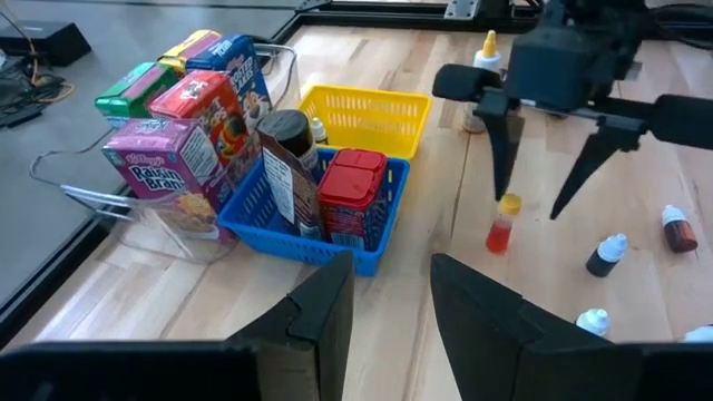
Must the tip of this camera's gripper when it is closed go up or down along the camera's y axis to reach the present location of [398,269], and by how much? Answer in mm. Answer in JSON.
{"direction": "down", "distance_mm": 41}

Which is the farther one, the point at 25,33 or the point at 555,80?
the point at 25,33

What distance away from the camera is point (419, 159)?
428 mm

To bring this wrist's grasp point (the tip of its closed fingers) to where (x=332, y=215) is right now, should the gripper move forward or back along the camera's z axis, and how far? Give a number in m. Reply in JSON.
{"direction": "forward", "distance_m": 0.184}

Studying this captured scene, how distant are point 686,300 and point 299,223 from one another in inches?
12.71

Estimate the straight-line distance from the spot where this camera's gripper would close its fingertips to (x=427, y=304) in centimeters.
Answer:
21.6

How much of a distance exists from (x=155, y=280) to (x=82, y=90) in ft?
9.237

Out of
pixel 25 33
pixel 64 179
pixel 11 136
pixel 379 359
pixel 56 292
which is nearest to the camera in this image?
pixel 379 359

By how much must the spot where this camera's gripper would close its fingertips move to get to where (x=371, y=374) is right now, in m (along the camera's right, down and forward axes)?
(-0.001, 0.113, 0.167)

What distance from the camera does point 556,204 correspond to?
0.905 feet

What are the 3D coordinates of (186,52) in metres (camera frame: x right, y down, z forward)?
(-0.184, -0.161, 0.381)

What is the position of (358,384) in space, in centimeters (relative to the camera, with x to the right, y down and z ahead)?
(-0.1, 13.8, 27.3)

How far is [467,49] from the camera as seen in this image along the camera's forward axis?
1.922 feet

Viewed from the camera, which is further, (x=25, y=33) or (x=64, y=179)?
(x=25, y=33)

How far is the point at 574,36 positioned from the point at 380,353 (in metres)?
0.253

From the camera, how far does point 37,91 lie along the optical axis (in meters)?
2.411

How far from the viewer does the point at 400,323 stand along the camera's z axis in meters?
0.301

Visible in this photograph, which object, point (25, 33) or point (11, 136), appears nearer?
point (11, 136)

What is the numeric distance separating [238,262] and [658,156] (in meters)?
0.464

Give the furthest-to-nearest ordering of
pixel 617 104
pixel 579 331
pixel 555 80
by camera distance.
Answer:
1. pixel 617 104
2. pixel 555 80
3. pixel 579 331

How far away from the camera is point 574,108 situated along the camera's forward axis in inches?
7.93

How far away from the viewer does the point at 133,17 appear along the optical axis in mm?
3198

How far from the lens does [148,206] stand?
32.4 centimetres

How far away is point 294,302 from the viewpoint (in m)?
0.072

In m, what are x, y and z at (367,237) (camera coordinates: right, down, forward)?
(0.006, 0.029, 0.305)

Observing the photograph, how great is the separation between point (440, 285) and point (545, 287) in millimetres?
260

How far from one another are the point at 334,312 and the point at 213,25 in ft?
11.262
